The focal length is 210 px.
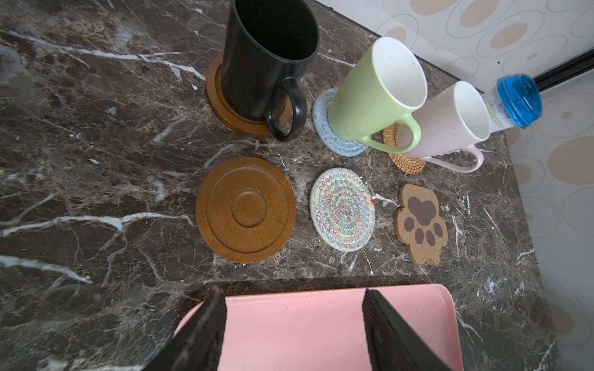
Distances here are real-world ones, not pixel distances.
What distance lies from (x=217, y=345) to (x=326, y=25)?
0.43 meters

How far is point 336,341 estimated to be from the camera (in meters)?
0.24

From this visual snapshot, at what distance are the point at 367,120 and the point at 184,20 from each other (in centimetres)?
25.1

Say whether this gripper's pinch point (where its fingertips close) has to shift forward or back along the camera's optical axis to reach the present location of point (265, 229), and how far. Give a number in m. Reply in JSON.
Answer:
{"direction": "forward", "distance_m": 0.136}

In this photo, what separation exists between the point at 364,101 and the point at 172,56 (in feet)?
0.74

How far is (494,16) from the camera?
426 mm

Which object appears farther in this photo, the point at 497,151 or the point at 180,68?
the point at 497,151

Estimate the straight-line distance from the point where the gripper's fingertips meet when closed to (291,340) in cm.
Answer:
16.4

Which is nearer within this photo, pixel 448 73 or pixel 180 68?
pixel 180 68

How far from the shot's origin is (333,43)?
1.178 feet

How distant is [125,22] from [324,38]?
276 mm

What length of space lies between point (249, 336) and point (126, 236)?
0.14 m

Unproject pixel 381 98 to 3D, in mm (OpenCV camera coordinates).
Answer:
(91, -84, 216)

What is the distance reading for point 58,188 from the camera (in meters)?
0.18

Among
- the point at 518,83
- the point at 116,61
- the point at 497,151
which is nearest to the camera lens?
the point at 116,61

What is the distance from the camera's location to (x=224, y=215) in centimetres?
21.6

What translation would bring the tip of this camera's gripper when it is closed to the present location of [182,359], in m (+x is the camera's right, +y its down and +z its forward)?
(-0.032, -0.004, -0.036)

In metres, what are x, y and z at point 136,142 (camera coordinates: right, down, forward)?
(-0.156, -0.039, 0.206)

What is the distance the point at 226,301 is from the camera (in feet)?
0.65

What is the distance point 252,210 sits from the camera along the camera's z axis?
23.2 cm

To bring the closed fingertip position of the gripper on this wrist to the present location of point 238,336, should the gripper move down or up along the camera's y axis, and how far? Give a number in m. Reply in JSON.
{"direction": "down", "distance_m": 0.087}

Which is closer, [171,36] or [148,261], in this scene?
[148,261]

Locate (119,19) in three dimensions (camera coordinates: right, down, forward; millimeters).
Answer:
(-189, -169, 225)

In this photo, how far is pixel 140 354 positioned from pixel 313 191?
0.718 feet

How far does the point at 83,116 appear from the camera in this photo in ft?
0.64

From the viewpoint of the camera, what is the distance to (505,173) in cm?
50.9

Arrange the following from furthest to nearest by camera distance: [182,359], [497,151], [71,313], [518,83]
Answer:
1. [497,151]
2. [518,83]
3. [71,313]
4. [182,359]
